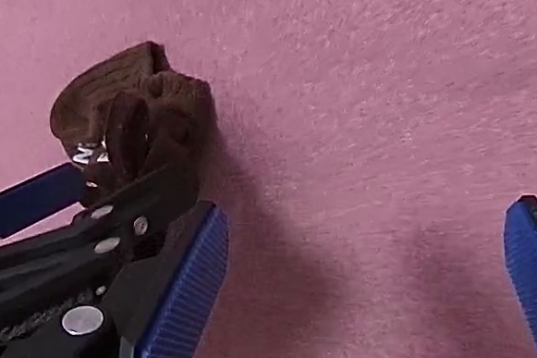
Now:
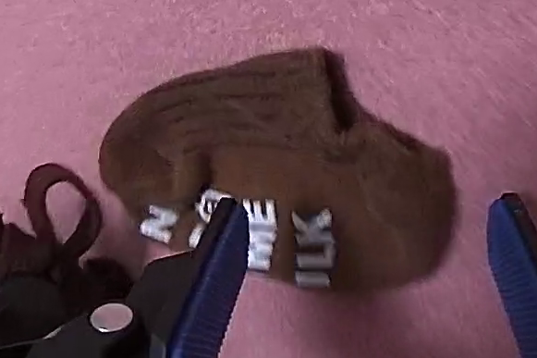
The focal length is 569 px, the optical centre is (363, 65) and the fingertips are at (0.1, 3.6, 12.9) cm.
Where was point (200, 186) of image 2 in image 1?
[102, 130]
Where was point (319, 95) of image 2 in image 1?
[146, 61]
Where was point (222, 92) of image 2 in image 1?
[107, 70]
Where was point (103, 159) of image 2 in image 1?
[52, 120]
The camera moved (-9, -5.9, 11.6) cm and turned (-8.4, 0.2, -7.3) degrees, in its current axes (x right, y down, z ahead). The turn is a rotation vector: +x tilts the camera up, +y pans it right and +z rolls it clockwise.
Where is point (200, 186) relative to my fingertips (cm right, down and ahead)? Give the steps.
Match in image 1: (102, 130)
Lens distortion: large, but it mostly cancels out here
With the camera's turn undone = (102, 130) rotated by (8.4, -0.2, 7.3) degrees = (99, 13)
Disparity in y = 13 - 186 = -173 px
Pixels from centre = 13 - 65 = -52 px
Depth = (focal length * move down - pixels from centre * move ahead) / disparity = (569 * (-5.9) - (-52) * 11.6) / (-173) = (-3357.1 - (-603.2)) / (-173) = -2753.9 / (-173) = 15.9 cm
Right of the camera ≈ -4.8 cm
Down from the camera ≈ 3.5 cm
From the fingertips = (right, down, depth) - fingertips = (-4.8, 3.5, 15.9) - (0.1, 3.6, 12.9) = (-4.9, -0.1, 3.0) cm
If I closed now, would that point be between the fingertips? no
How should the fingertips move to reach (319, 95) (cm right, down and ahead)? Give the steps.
Match in image 1: (146, 61)
Lens distortion: too large to triangulate
Depth by eye ≈ 13.8 cm
Right of the camera = (x - centre x) * depth / focal length = (319 - 363) * 13.8 / 569 = -1.1 cm
Down from the camera = (y - centre y) * depth / focal length = (95 - 65) * 13.8 / 569 = 0.7 cm
From the fingertips = (right, down, depth) - fingertips = (-1.1, 0.7, 13.8) - (0.1, 3.6, 12.9) = (-1.2, -2.9, 0.9) cm
If I closed now, would that point be between the fingertips? no
